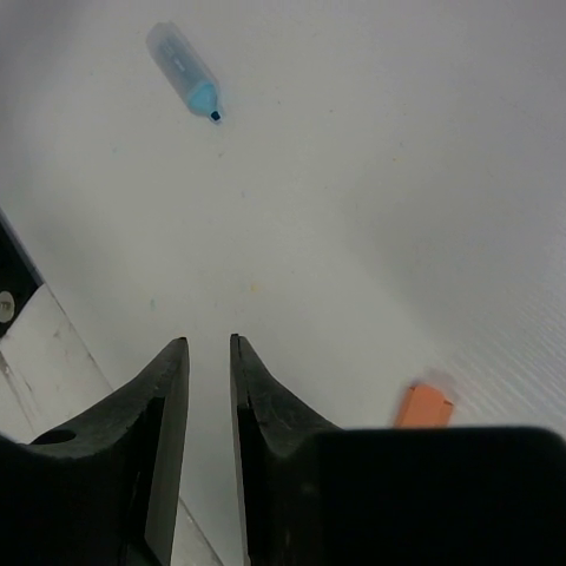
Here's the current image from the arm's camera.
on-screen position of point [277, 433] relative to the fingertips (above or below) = below
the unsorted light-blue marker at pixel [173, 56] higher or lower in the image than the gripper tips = higher
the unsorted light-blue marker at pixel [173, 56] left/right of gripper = left
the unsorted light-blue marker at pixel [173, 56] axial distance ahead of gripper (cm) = 27
